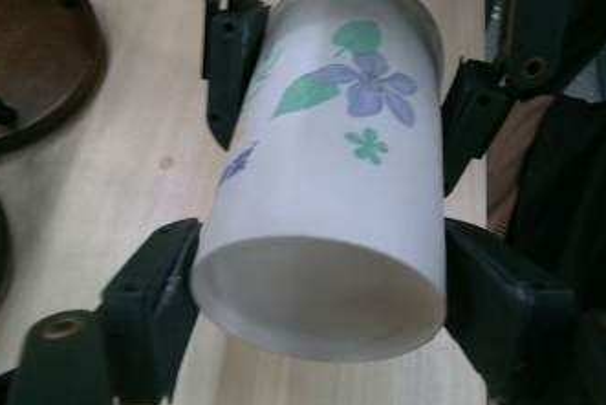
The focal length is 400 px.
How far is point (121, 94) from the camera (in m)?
0.182
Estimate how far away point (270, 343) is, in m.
0.089
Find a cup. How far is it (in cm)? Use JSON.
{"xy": [319, 266], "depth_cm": 6.3}
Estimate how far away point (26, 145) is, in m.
0.167
